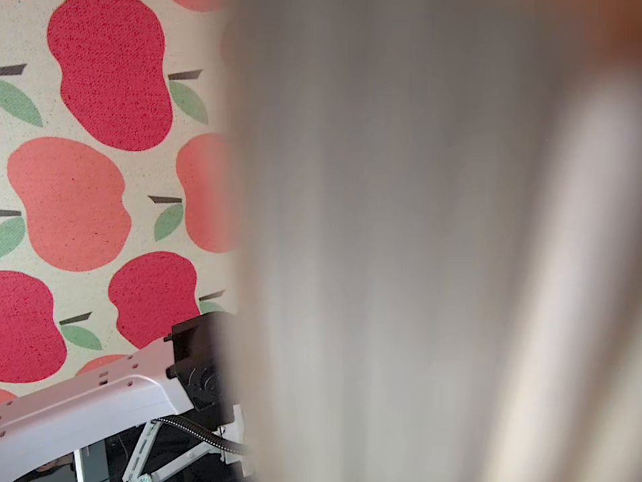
Work out how far the surface at (65, 450) is from the camera's viewpoint.
1. 288 millimeters
2. 666 millimeters
3. 438 millimeters
Answer: 3. 438 millimeters
Work out how far the surface at (167, 301) is from the camera's viewpoint.
1. 560 millimeters
2. 1172 millimeters
3. 810 millimeters
4. 387 millimeters
Answer: 3. 810 millimeters
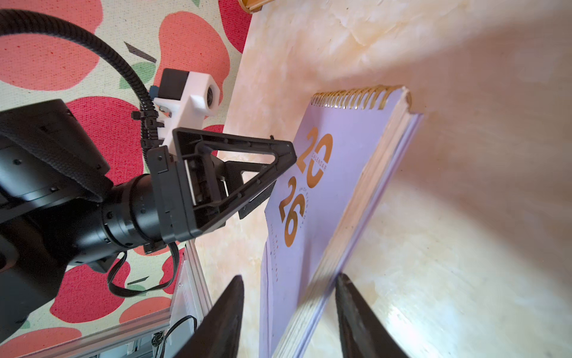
Work out how far the surface at (171, 156) is from the camera's viewpoint.
1. 266 millimeters
2. 514 millimeters
3. 138 millimeters
4. 991 millimeters
Answer: 3. 138 millimeters
Work out how far the surface at (451, 181) is from the camera's viewpoint.
1. 59 millimeters
2. 27 millimeters
3. 126 millimeters
4. 270 millimeters
Answer: 3. 126 millimeters
